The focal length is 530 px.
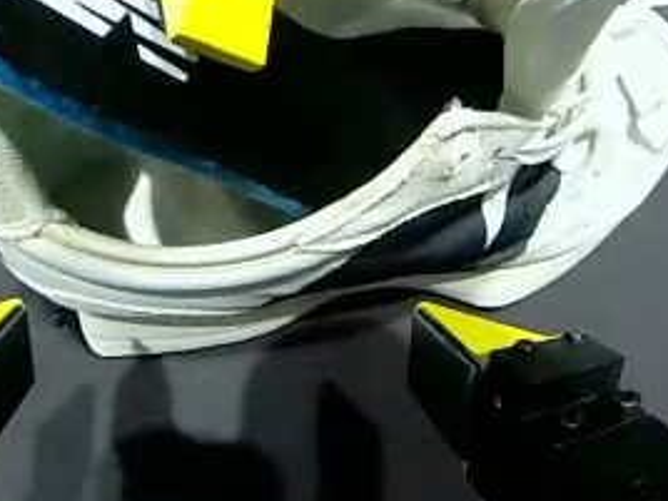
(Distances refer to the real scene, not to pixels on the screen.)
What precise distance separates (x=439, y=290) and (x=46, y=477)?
0.556 ft

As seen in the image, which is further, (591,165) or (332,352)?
(332,352)

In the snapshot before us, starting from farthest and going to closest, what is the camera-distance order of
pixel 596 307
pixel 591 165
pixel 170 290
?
pixel 596 307
pixel 591 165
pixel 170 290

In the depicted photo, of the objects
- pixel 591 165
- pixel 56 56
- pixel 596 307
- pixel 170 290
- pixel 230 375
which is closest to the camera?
pixel 56 56

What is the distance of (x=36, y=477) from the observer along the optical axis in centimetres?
17.2

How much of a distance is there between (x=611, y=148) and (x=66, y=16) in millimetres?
180

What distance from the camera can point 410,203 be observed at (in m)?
0.12

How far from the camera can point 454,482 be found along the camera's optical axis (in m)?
0.19

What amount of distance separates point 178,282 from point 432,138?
6.7 cm

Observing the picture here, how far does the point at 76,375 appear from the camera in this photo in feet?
0.61

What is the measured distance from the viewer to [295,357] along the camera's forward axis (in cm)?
20.0

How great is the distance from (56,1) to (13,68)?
15mm

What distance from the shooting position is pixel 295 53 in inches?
4.41

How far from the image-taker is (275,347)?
200mm

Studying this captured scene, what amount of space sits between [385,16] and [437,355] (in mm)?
99

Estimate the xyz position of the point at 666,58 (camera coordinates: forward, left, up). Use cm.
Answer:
(18.2, -14.6, 6.9)

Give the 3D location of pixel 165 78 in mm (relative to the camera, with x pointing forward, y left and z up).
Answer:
(76, 26, 26)

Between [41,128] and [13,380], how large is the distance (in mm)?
59

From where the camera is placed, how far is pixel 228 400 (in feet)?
0.63

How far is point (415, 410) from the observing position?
198 millimetres

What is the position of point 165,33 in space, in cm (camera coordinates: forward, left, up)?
(7.7, 2.7, 3.5)

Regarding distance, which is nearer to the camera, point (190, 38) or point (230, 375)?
point (190, 38)

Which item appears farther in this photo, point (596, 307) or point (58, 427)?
point (596, 307)
